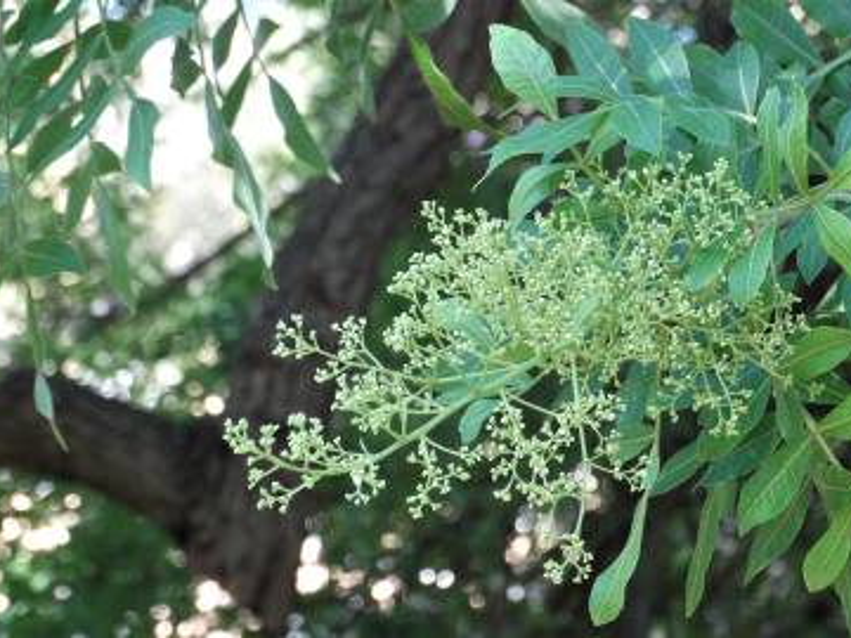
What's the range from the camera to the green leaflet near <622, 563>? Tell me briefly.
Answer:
101.1 cm.
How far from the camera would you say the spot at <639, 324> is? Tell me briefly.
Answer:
Looks like 96.8 cm.
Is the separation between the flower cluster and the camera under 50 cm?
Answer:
No
